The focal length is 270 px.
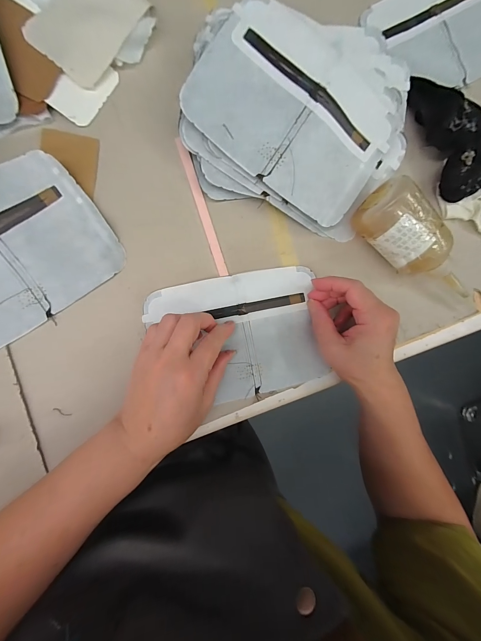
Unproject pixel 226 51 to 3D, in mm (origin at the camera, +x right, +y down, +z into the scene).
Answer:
(-13, -247, 247)

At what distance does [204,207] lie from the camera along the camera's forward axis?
288 mm

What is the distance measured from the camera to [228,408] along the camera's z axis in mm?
289

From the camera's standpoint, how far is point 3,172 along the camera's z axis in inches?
9.44

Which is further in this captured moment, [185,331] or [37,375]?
[37,375]

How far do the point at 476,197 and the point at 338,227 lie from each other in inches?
6.88

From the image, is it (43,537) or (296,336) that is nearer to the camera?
(43,537)

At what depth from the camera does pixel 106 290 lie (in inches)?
10.69

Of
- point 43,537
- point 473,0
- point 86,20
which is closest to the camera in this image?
point 43,537

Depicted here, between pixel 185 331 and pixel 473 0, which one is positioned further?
pixel 473 0

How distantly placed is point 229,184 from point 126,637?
0.360m

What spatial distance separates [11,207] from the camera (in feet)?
0.820

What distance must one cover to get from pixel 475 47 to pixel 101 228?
49.2 cm

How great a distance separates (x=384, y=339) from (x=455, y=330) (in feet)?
0.530

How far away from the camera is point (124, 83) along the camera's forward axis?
10.71 inches

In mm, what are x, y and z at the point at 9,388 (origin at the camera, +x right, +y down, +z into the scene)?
(-219, 65, 254)

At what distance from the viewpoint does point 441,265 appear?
0.295 metres

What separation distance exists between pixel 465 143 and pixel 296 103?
20.0 cm

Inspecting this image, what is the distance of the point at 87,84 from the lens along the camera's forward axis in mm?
262

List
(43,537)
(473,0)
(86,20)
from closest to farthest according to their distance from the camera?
(43,537), (86,20), (473,0)

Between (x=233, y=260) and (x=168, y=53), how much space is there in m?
0.221

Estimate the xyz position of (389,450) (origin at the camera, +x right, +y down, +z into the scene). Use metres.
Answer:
(0.160, 0.139, 0.288)

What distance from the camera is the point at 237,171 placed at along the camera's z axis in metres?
0.274
